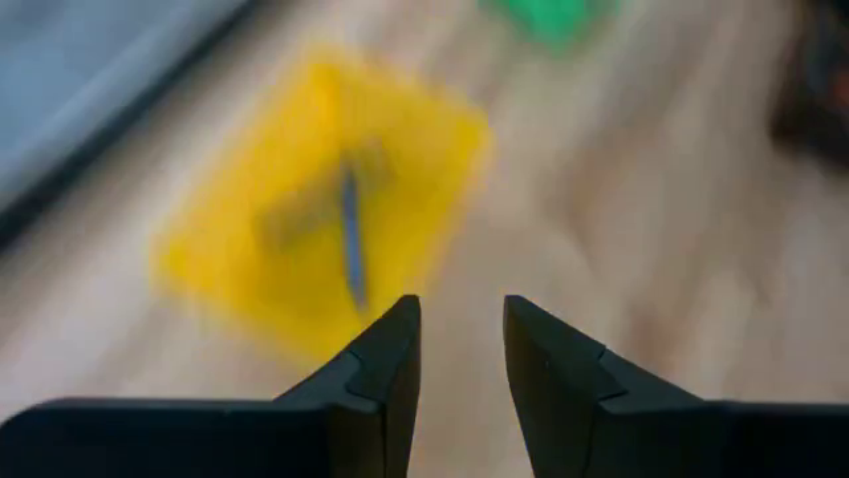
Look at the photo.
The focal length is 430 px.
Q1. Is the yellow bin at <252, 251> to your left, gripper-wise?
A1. yes

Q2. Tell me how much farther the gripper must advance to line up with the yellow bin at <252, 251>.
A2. 13.1 centimetres

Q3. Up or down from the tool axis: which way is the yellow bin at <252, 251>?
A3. down

